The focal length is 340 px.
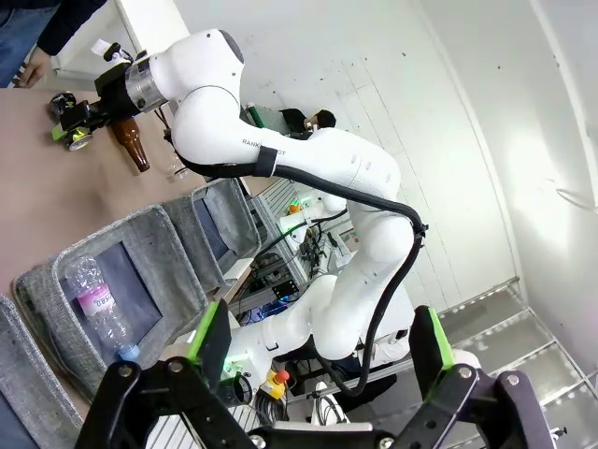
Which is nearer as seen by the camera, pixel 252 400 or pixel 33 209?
pixel 33 209

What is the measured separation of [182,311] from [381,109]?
329.3 centimetres

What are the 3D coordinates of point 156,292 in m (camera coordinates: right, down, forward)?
(-0.264, 0.116, 0.584)

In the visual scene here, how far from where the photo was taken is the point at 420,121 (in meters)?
3.332

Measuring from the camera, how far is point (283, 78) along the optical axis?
11.115 feet

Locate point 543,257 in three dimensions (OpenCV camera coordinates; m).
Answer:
(2.462, 0.283, 2.783)

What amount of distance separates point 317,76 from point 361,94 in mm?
505

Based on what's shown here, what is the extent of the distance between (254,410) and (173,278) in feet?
1.678

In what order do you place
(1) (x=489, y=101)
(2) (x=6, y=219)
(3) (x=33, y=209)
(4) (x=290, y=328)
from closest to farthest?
(2) (x=6, y=219)
(3) (x=33, y=209)
(4) (x=290, y=328)
(1) (x=489, y=101)

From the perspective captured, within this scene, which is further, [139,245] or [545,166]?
[545,166]

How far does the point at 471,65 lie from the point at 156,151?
302.7 cm

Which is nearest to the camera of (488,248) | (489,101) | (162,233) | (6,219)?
(6,219)

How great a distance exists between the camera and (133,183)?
2.193 ft

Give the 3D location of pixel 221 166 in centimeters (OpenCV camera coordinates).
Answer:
(-10.1, -8.3, 43.3)

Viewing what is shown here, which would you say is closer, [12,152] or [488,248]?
[12,152]

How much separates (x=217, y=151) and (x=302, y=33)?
3.398 metres

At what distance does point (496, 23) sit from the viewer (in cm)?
192.0

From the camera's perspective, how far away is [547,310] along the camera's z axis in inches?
117.11

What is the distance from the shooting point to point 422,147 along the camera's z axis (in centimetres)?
341.8

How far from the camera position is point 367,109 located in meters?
3.389

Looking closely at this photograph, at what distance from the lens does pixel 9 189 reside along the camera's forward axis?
36.8cm

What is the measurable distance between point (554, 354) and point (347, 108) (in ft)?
11.380

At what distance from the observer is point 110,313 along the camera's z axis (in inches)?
16.49
